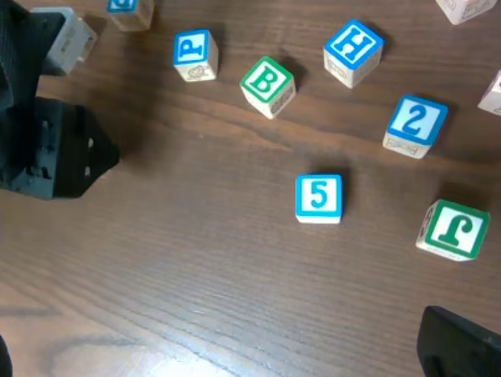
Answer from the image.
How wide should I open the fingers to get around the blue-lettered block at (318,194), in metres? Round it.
0.03 m.
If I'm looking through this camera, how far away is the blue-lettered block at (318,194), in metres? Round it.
0.28 m.
